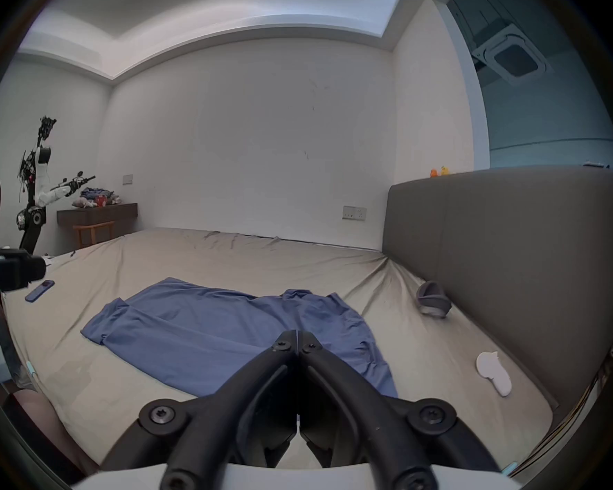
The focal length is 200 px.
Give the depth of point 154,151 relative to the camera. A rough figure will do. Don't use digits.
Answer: One hundred thirty-four centimetres
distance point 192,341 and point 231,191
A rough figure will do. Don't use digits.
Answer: One hundred thirty centimetres
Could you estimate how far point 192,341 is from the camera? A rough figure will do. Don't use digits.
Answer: Thirty-three centimetres
